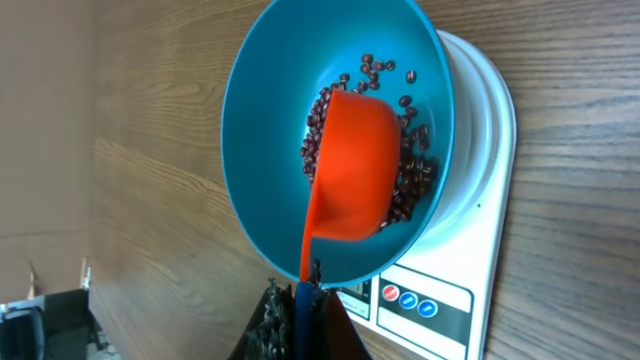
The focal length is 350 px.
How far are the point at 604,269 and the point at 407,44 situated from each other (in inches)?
6.51

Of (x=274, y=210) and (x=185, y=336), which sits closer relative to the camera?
(x=274, y=210)

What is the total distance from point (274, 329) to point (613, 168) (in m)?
0.204

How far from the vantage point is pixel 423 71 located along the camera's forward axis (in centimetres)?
21.1

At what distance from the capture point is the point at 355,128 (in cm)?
12.9

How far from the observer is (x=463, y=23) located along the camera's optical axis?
235 mm

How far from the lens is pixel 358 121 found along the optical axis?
0.430 ft

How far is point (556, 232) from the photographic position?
8.00 inches

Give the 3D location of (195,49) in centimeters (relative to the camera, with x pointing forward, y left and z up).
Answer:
(47.5, 17.1, 17.9)

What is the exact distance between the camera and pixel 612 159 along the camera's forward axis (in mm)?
186

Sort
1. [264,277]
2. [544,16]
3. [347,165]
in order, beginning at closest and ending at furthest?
1. [347,165]
2. [544,16]
3. [264,277]

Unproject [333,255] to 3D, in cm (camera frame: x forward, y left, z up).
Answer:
(22.1, -0.8, -4.8)

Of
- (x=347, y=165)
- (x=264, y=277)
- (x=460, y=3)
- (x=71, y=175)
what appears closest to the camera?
(x=347, y=165)

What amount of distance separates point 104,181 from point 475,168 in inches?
31.01

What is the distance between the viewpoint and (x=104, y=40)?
2.411ft

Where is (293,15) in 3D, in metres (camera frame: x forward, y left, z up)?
(0.213, 0.016, 0.101)

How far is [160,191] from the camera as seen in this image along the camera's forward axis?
1.824 ft

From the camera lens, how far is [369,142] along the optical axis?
0.129 meters

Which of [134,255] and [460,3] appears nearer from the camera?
[460,3]

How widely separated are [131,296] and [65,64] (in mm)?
512

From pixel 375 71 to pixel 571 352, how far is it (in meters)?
0.202

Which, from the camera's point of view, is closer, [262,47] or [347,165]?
[347,165]

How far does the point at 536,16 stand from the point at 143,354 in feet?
2.415
